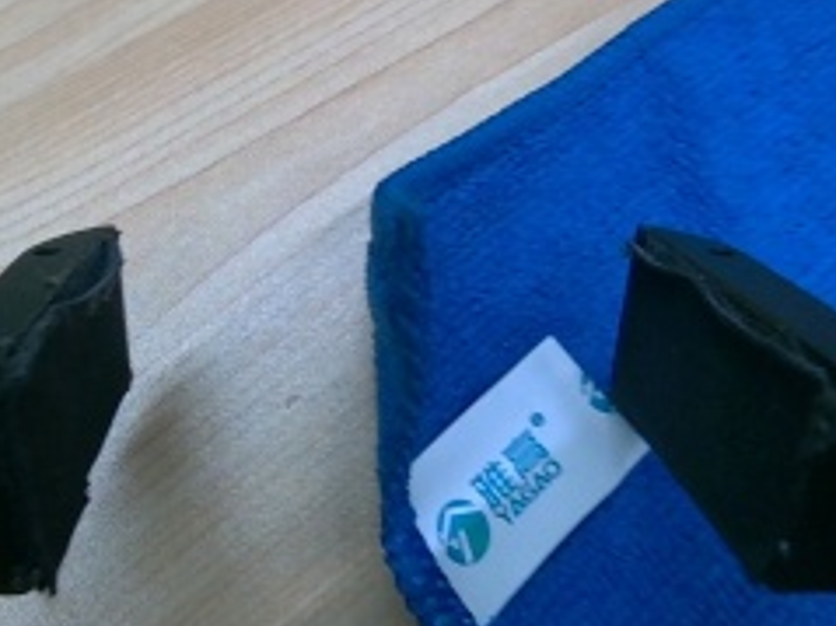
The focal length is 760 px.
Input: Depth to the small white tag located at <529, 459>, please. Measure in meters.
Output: It's 0.104 m away.
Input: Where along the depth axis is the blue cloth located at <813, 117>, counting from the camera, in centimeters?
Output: That's 12.9 cm.
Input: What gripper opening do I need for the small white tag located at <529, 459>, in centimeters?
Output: Maybe 2.0 cm.
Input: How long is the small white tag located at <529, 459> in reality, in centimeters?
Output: 3.3 cm, roughly.
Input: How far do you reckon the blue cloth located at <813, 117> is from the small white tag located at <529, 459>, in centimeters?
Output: It comes to 8.1 cm.
